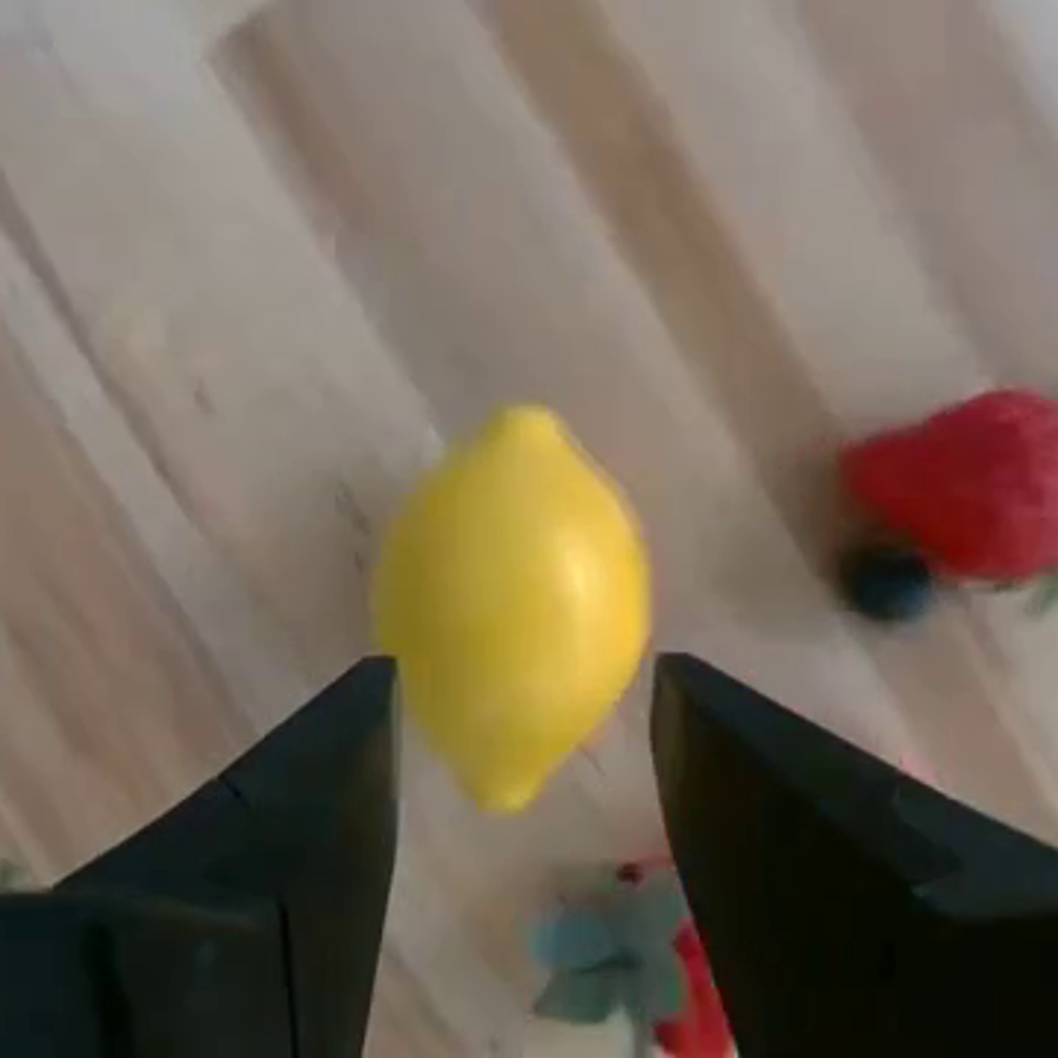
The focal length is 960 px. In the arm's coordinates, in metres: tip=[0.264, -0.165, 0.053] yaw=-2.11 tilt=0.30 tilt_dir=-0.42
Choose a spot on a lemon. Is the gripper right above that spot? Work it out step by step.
Lemon: pixel (515, 601)
Spot straight below the gripper: (529, 657)
Error right in the image ≈ -0.002 m
Error up in the image ≈ 0.008 m
Image right, in the arm's axes = (cos(yaw), sin(yaw)) = (cos(-2.11), sin(-2.11)) = (-0.513, -0.858)
Image up, in the arm's axes = (-sin(yaw), cos(yaw)) = (0.858, -0.513)
Move = error right * image right + error up * image up = -0.002 * (-0.513, -0.858) + 0.008 * (0.858, -0.513) = (0.008, -0.002) m
New position = tip + move = (0.264, -0.165) + (0.008, -0.002) = (0.272, -0.167) m
Distance to move = sqrt(0.008^2 + (-0.002)^2) = 0.008 m
Lined up (within 0.02 m)? 0.008 < 0.02, so yes
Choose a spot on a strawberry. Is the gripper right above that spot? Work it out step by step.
Strawberry: pixel (988, 489)
Spot straight below the gripper: (529, 657)
Error right in the image ≈ 0.071 m
Error up in the image ≈ 0.024 m
Image right, in the arm's axes = (cos(yaw), sin(yaw)) = (cos(-2.11), sin(-2.11)) = (-0.513, -0.858)
Image up, in the arm's axes = (-sin(yaw), cos(yaw)) = (0.858, -0.513)
Move = error right * image right + error up * image up = 0.071 * (-0.513, -0.858) + 0.024 * (0.858, -0.513) = (-0.016, -0.073) m
New position = tip + move = (0.264, -0.165) + (-0.016, -0.073) = (0.248, -0.238) m
Distance to move = sqrt((-0.016)^2 + (-0.073)^2) = 0.075 m
Lined up (within 0.02 m)? 0.075 >= 0.02, so no
